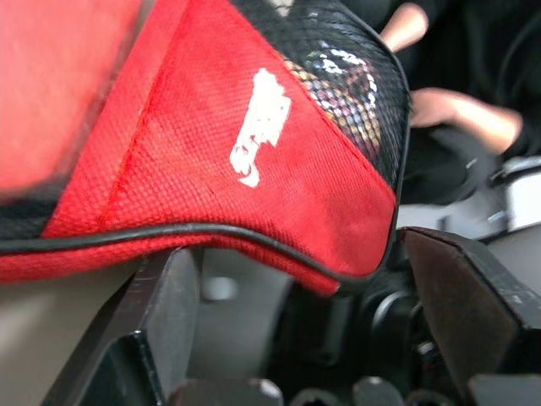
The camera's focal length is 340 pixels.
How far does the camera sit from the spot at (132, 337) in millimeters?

roughly 61 mm

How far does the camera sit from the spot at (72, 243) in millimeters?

roughly 73 mm

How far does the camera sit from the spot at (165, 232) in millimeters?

roughly 81 mm

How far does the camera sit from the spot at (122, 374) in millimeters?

roughly 61 mm

